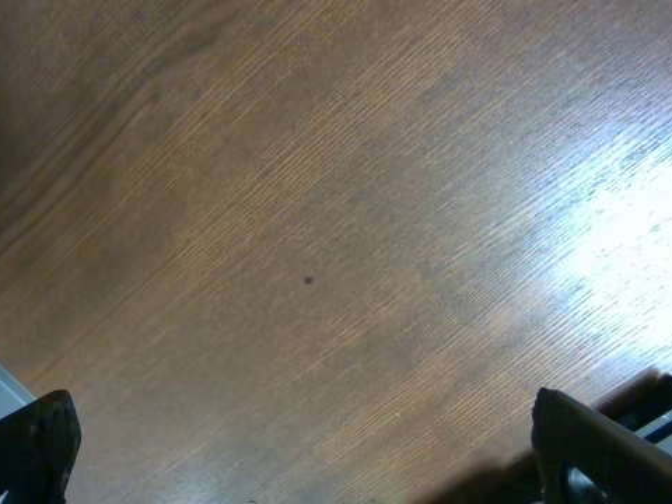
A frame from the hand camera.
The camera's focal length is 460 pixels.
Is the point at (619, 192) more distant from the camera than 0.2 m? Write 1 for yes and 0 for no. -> 1
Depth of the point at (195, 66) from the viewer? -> 0.248 m.
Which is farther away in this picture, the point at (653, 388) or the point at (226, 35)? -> The point at (653, 388).
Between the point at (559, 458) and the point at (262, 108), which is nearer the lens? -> The point at (559, 458).
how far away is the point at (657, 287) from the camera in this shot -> 0.275 m.
